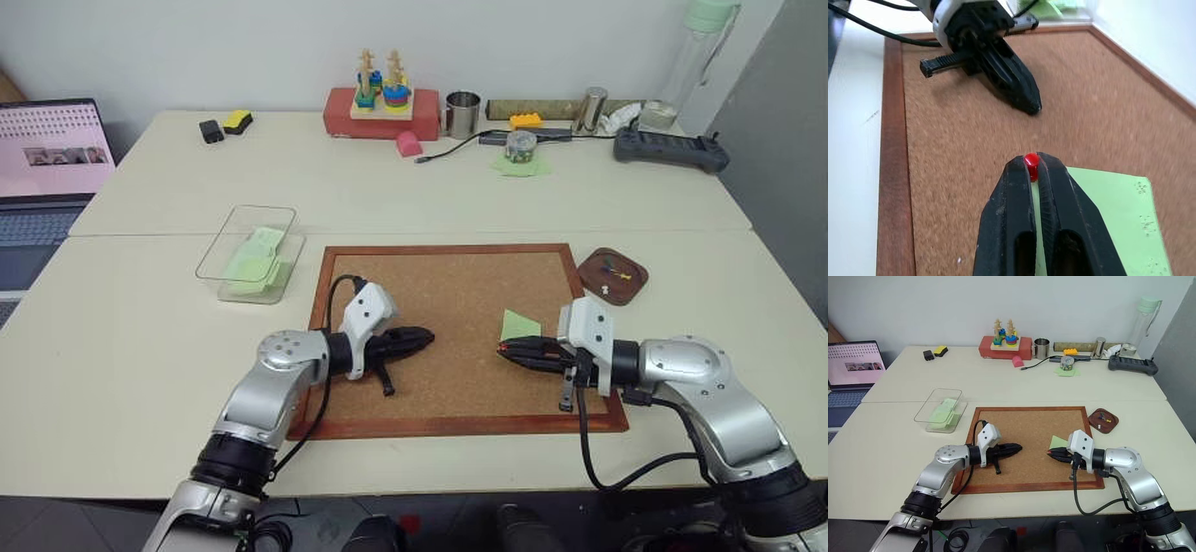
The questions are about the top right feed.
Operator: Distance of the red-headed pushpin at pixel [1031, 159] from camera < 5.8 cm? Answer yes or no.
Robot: No.
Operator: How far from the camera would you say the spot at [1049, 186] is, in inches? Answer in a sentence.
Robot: The range from the camera to the spot at [1049, 186] is 3 in.
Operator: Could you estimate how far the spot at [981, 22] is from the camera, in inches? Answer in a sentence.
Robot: Looking through the camera, the spot at [981, 22] is about 7 in away.
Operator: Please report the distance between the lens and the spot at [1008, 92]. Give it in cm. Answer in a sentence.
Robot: In camera coordinates, the spot at [1008, 92] has a depth of 19 cm.
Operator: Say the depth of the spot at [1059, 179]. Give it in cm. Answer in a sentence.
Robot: The depth of the spot at [1059, 179] is 8 cm.
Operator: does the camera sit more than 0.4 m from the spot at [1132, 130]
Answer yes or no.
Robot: No.
